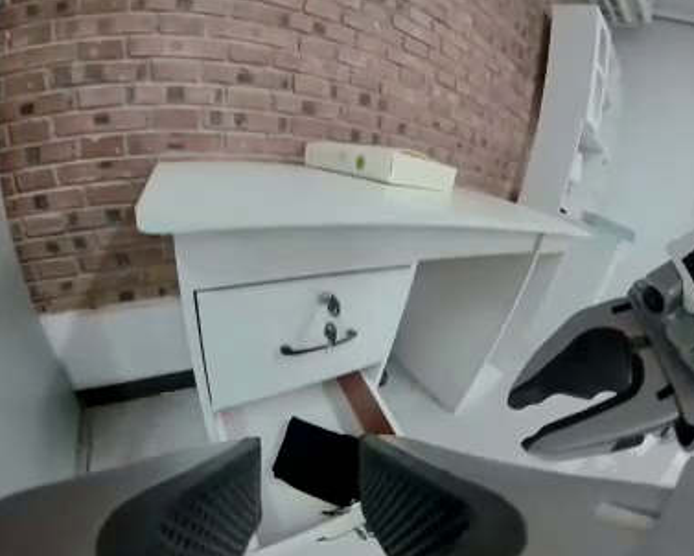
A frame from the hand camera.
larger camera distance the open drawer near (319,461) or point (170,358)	point (170,358)
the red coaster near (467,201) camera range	not in frame
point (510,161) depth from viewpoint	56.2 inches
